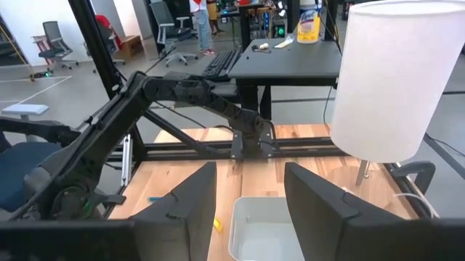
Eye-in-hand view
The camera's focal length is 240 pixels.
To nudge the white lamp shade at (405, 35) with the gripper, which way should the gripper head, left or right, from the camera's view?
right
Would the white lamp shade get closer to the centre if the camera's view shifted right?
yes
